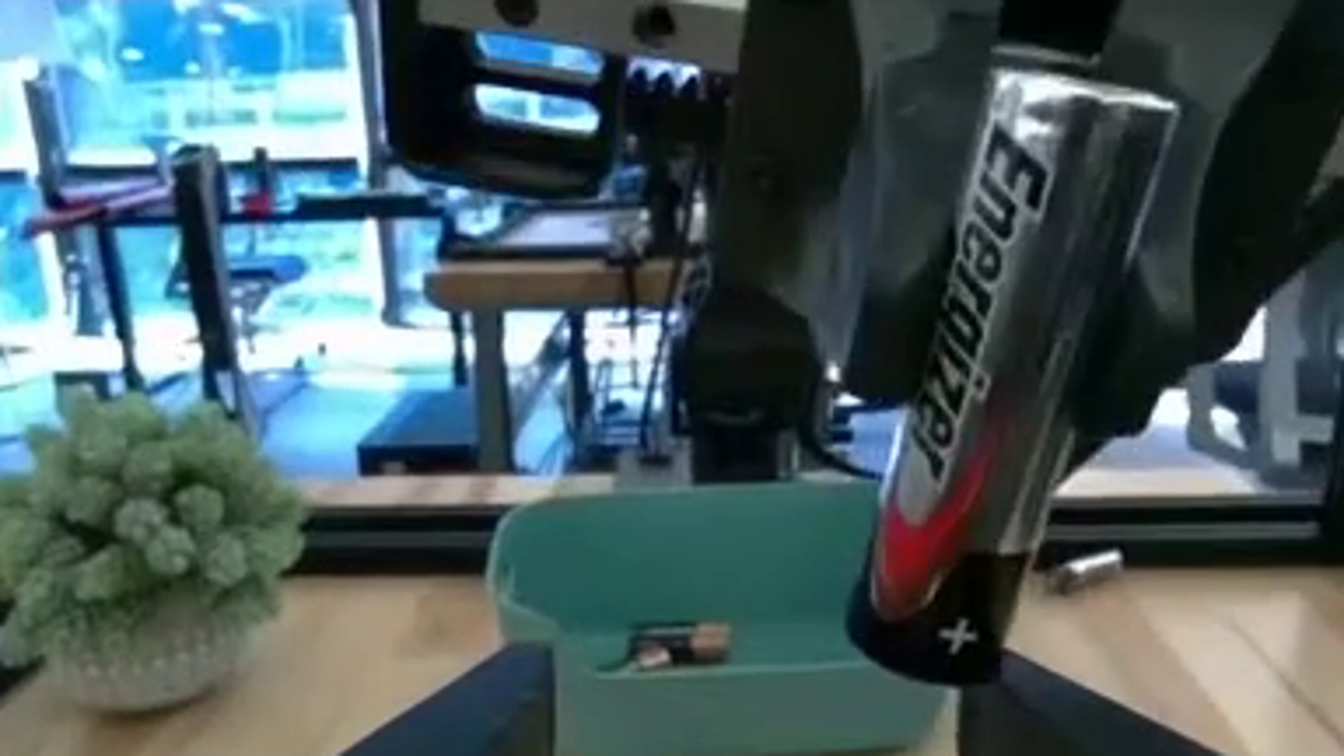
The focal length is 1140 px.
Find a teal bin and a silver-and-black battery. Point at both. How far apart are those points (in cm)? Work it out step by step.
Teal bin: at (719, 551), depth: about 57.9 cm
Silver-and-black battery: at (1069, 141), depth: about 7.6 cm
Offset in the image plane: about 4.9 cm
Depth offset = 57.9 - 7.6 = 50.3 cm
Straight-line distance = sqrt(offset in the image plane^2 + depth offset^2) = sqrt(4.9^2 + 50.3^2) = 50.5 cm
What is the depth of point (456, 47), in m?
0.17
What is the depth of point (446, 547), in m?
0.69
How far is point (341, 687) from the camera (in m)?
0.55
